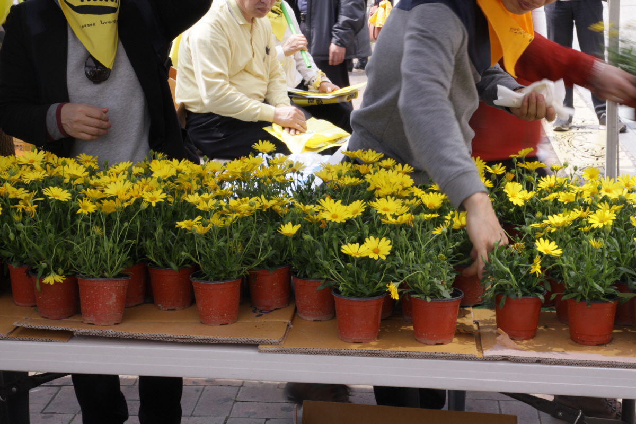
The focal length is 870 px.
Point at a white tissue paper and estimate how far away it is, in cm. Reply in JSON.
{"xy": [538, 88], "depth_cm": 203.6}
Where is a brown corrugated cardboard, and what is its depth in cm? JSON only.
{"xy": [182, 325], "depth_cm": 172.5}
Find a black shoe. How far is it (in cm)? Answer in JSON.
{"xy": [317, 392], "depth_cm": 266.3}
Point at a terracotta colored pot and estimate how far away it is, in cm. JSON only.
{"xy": [435, 318], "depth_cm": 163.2}
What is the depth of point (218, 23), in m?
3.112
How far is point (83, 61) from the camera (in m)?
2.226
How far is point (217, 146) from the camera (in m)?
3.299
